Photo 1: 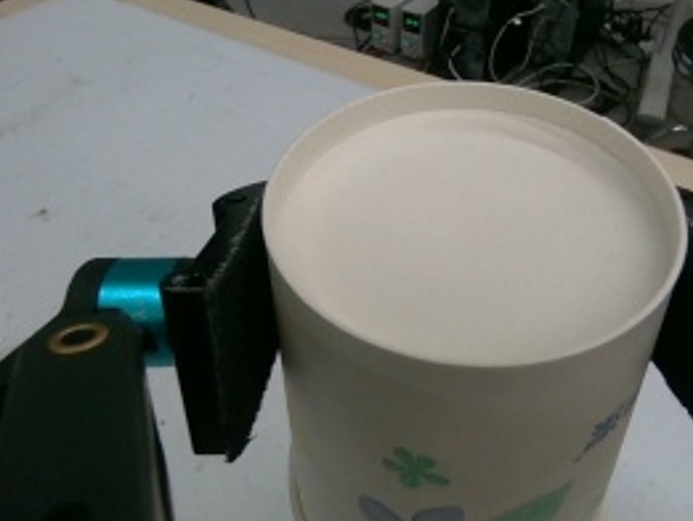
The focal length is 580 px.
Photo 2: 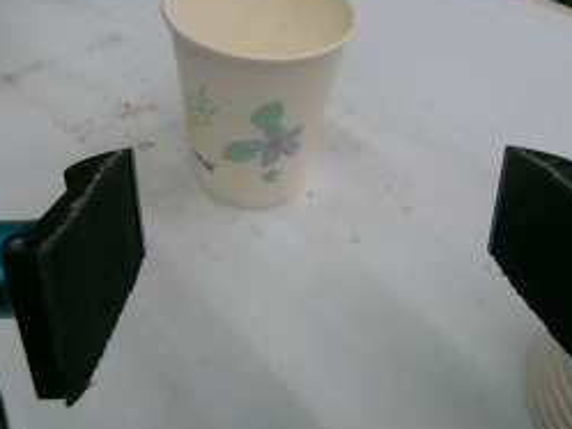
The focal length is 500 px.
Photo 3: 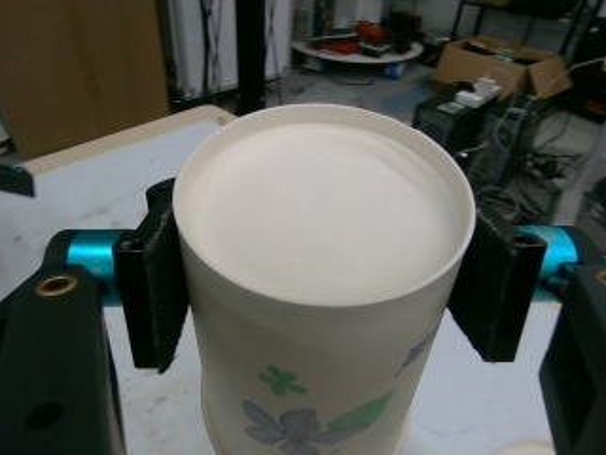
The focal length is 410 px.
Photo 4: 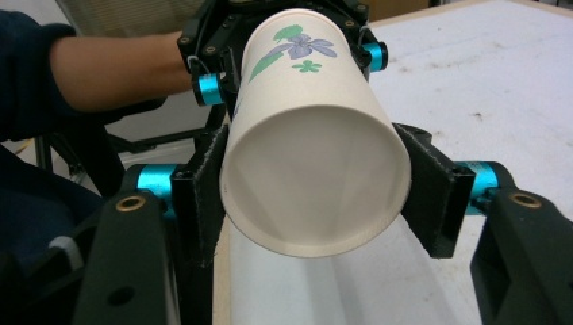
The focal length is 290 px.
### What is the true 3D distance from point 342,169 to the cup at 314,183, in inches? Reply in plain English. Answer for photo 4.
0.3 in or so.

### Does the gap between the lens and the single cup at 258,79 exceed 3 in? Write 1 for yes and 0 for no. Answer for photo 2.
1

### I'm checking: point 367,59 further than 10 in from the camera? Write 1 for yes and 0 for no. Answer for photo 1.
1

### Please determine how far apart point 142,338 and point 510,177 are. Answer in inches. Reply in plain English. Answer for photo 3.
Around 78.4 in.

